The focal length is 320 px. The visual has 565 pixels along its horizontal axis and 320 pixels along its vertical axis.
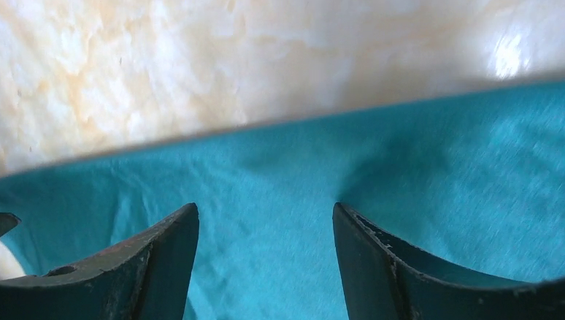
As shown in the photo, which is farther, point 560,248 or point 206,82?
point 206,82

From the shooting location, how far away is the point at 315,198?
15.6 cm

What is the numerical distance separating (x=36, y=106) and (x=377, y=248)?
0.825 feet

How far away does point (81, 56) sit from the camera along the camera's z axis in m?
0.184

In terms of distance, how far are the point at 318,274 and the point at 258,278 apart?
42mm

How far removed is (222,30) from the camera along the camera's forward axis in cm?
14.2

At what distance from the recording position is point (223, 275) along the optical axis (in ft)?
0.681

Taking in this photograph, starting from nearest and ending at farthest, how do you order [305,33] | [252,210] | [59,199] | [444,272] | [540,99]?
[444,272] → [540,99] → [305,33] → [252,210] → [59,199]

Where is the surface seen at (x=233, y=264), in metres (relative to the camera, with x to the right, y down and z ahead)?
(-0.031, 0.067, 0.199)

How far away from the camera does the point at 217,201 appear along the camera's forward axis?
184 mm

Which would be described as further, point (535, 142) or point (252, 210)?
point (252, 210)

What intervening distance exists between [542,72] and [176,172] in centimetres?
17.4

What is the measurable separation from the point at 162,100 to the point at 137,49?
29 millimetres

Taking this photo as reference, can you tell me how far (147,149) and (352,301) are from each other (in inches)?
5.69

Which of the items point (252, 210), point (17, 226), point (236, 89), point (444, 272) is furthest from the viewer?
point (17, 226)

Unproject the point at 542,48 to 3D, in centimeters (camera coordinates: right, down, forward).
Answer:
(8.2, -3.5, 10.1)

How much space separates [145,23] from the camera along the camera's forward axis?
0.515 ft

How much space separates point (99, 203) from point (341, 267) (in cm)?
19.5

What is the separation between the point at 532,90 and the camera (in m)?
0.106

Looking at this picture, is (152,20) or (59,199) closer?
(152,20)

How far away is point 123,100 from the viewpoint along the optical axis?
0.603 feet

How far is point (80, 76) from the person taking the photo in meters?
0.191

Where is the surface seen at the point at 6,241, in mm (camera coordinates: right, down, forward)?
(-296, 87, 326)
